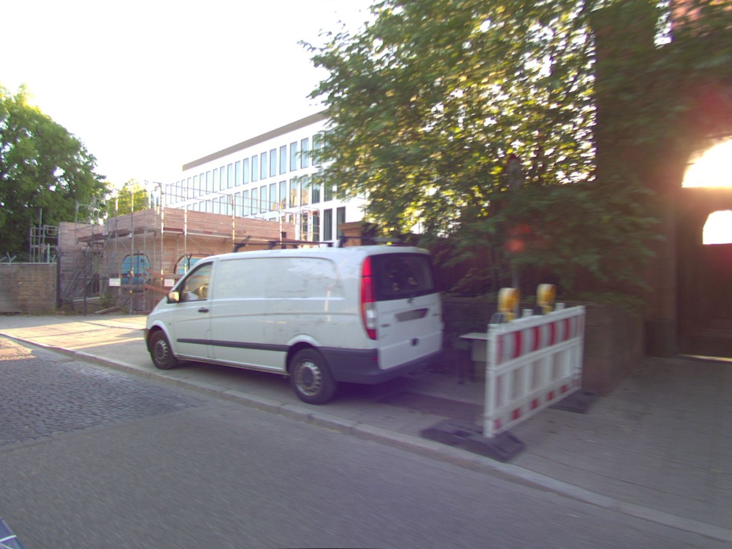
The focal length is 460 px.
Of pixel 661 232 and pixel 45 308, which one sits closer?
pixel 661 232

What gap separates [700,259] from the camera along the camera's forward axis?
823cm

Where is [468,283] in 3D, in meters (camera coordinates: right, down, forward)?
(1.74, 0.15, 8.00)

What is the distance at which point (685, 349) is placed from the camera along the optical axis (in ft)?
27.0

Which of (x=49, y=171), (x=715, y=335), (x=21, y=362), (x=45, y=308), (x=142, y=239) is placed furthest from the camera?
(x=49, y=171)

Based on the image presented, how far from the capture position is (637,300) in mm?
7344

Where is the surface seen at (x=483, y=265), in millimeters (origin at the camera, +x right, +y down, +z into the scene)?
(2522, -194, 10086)

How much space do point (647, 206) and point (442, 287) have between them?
2.89 metres

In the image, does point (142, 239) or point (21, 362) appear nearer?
point (21, 362)

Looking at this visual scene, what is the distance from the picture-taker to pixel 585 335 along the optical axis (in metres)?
5.46

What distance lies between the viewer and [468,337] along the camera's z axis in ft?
22.2

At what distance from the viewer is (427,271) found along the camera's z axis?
6.19m

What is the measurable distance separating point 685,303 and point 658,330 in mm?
704

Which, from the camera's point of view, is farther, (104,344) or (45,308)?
(45,308)

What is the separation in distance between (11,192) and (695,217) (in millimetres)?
48970

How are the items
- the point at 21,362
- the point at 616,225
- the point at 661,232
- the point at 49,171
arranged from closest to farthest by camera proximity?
1. the point at 616,225
2. the point at 661,232
3. the point at 21,362
4. the point at 49,171

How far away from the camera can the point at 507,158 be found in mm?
5809

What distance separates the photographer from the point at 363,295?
4761mm

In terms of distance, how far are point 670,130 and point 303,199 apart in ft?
146

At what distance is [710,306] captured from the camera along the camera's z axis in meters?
8.15

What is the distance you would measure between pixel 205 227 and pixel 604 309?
19484mm

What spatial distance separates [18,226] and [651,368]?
4505cm

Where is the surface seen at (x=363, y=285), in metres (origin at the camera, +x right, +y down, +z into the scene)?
(-0.04, 0.11, 4.94)
